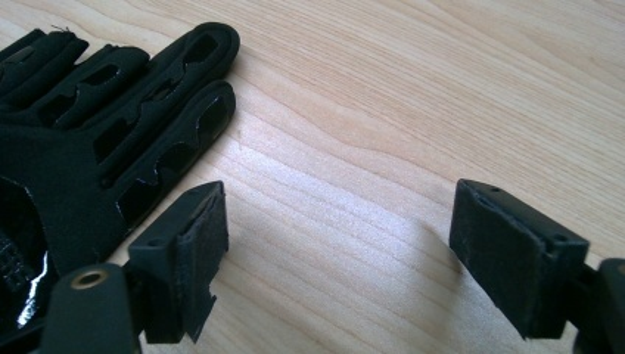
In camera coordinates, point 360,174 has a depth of 0.120 m.
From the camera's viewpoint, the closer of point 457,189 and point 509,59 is point 457,189.
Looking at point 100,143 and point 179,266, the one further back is point 100,143.
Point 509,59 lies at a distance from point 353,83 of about 0.081 m.
